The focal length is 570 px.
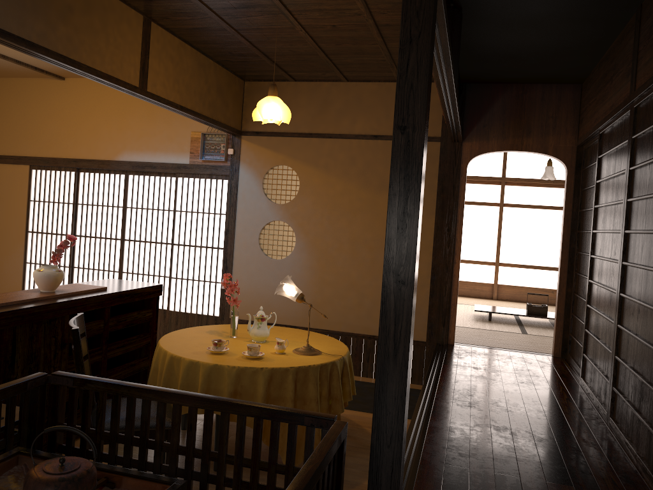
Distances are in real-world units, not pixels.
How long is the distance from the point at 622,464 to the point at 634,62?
233 cm

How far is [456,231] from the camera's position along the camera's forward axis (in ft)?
18.4

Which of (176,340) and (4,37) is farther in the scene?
(176,340)

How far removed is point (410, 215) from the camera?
183 centimetres

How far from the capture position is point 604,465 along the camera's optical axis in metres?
2.88

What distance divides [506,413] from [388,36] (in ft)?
9.39

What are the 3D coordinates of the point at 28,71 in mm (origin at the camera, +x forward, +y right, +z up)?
(6561, -3460, 1820)

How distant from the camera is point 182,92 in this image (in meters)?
4.91

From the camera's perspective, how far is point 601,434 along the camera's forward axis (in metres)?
3.33

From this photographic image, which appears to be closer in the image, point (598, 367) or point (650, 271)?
point (650, 271)

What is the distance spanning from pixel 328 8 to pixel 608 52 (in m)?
2.16

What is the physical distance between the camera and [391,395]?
6.07 ft

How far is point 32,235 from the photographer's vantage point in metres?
6.88

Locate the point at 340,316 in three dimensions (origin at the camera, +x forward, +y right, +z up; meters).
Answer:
(5.89, 0.15, -0.92)

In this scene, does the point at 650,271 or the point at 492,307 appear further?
the point at 492,307

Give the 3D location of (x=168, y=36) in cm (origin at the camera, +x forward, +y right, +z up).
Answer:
(464, -130, 157)

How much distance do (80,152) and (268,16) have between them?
3631 mm

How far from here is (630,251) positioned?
336 centimetres

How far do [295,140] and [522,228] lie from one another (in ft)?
29.6

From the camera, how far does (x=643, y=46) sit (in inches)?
131

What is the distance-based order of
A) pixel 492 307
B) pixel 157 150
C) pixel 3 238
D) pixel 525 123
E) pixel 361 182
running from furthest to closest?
pixel 492 307 > pixel 3 238 > pixel 157 150 > pixel 361 182 > pixel 525 123

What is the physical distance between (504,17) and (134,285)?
3334 mm

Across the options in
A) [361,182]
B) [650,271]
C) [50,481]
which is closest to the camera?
[50,481]
